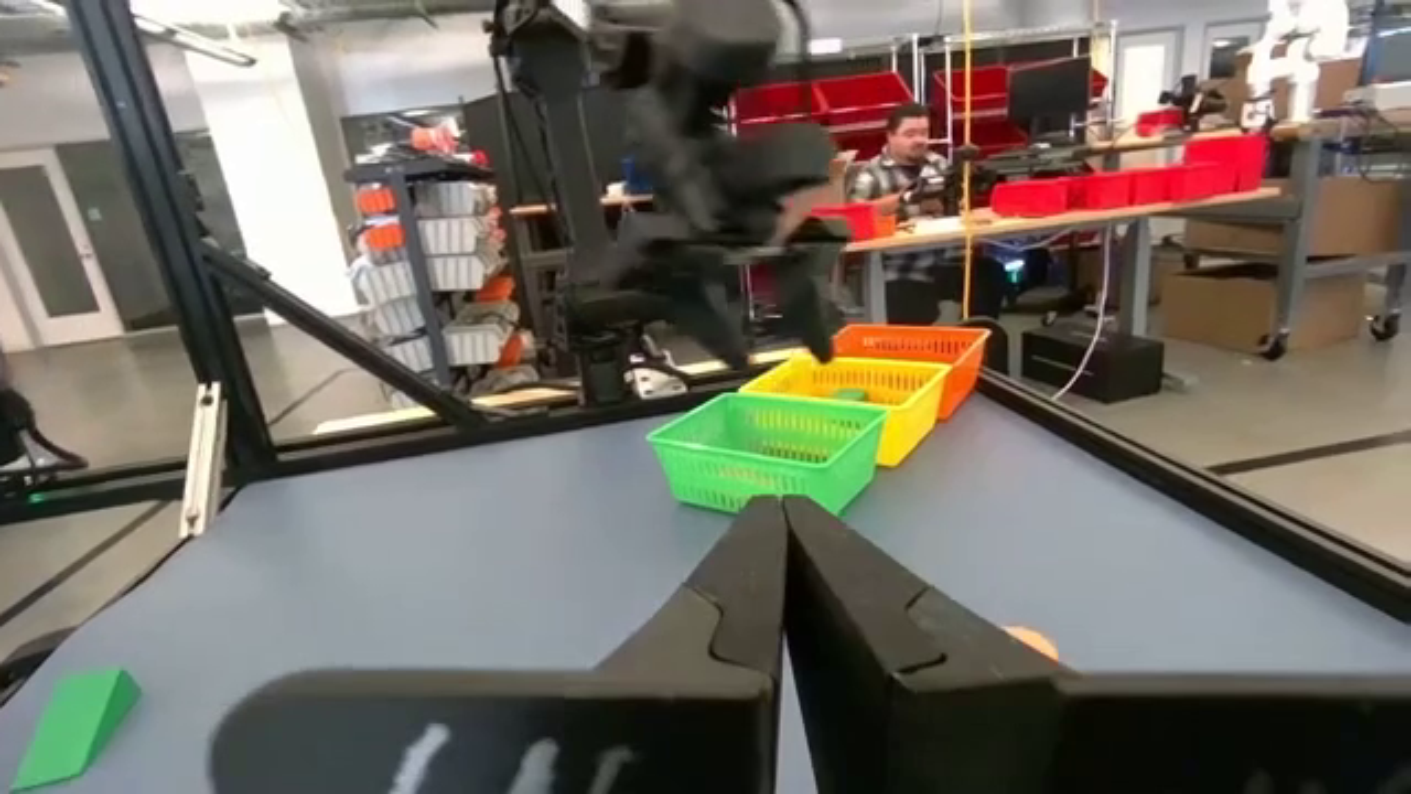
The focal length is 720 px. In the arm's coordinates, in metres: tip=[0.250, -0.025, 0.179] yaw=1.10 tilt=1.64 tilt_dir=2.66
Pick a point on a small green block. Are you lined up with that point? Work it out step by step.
Small green block: pixel (95, 695)
Going straight down, the gripper lands: below the picture
Error right in the picture: about -0.344 m
Error up in the picture: about 0.201 m
Picture right, in the arm's axes = (cos(yaw), sin(yaw)) = (cos(1.10), sin(1.10)) = (0.454, 0.891)
Picture up, in the arm's axes = (-sin(yaw), cos(yaw)) = (-0.891, 0.454)
Move = error right * picture right + error up * picture up = -0.344 * (0.454, 0.891) + 0.201 * (-0.891, 0.454) = (-0.335, -0.215) m
Target = tip + move = (0.250, -0.025) + (-0.335, -0.215) = (-0.085, -0.240) m
Distance to move = sqrt((-0.335)^2 + (-0.215)^2) = 0.398 m
Lined up (within 0.02 m)? 0.398 >= 0.02, so no
